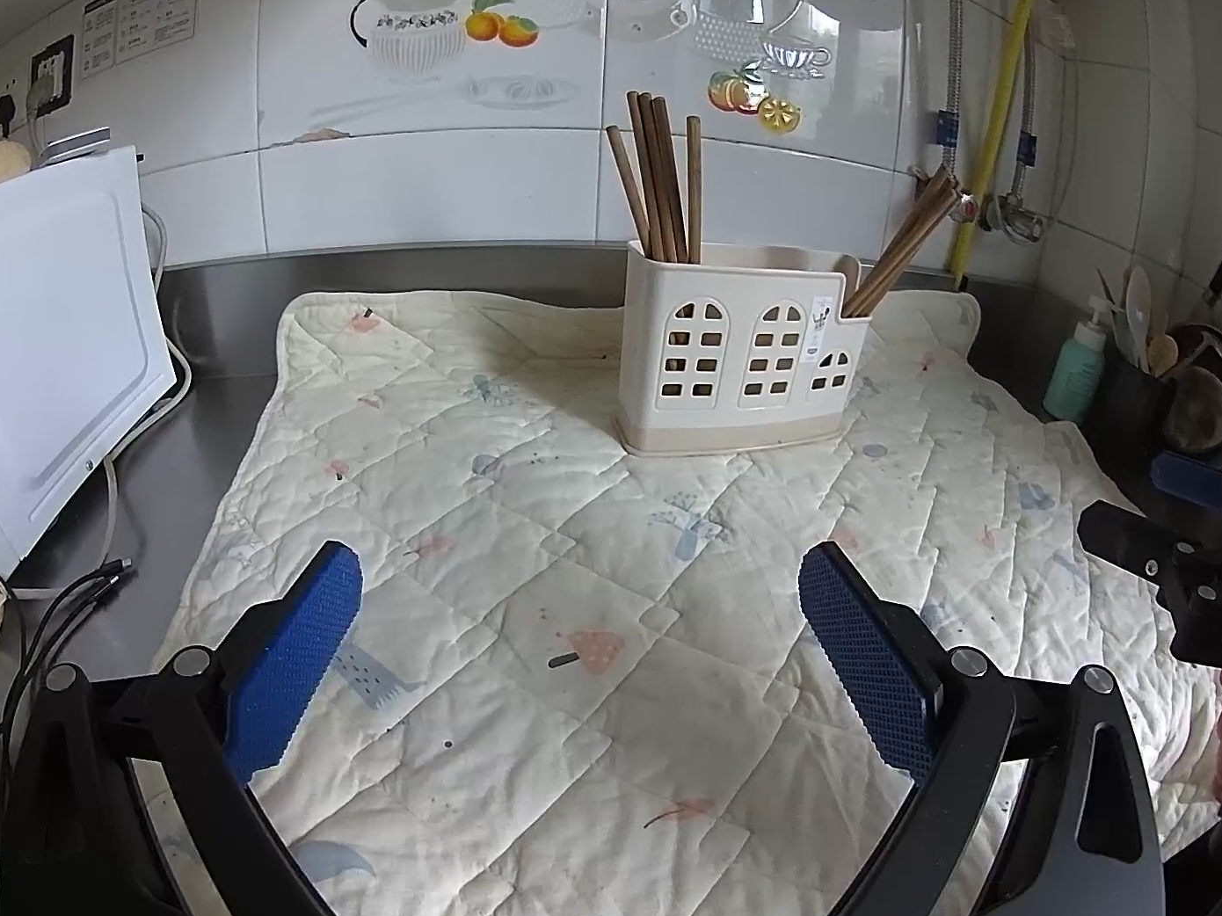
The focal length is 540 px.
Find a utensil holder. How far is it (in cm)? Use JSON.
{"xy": [742, 352], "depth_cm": 36.1}
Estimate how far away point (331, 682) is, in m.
0.207
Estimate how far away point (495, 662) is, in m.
0.230
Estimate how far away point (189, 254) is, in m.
0.450
